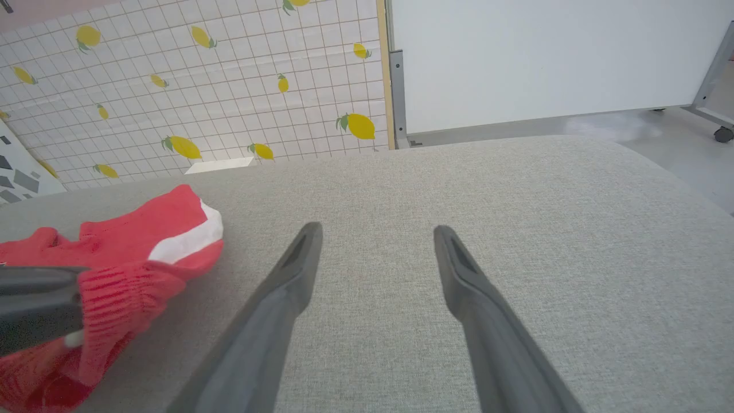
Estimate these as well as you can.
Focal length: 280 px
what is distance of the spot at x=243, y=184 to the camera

37.8 centimeters

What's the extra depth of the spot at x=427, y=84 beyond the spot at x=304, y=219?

68.2 centimeters

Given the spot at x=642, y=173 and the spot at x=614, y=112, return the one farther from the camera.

The spot at x=614, y=112

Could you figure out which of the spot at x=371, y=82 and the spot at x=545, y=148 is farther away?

The spot at x=371, y=82

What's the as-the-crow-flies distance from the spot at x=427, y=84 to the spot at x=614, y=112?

72.3 centimeters

